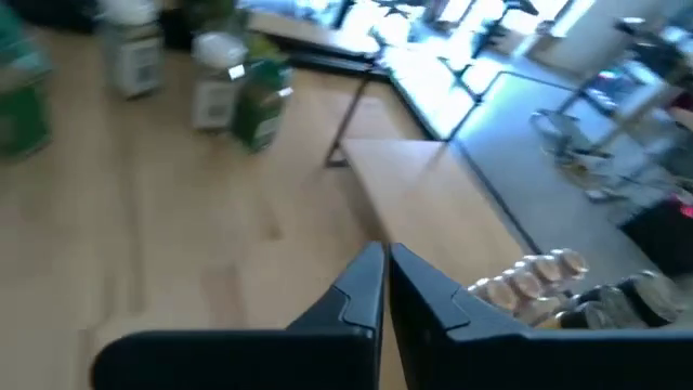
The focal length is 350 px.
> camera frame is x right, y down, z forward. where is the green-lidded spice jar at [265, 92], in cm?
-9.5, -11.2, 37.8
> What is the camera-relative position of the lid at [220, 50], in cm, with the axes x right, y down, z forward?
-13.9, -15.2, 36.3
